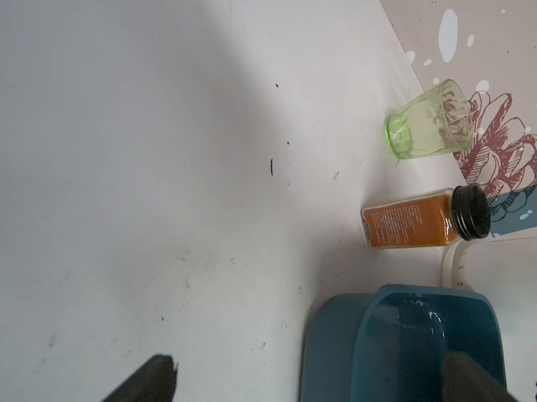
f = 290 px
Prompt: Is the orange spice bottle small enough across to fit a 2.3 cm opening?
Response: no

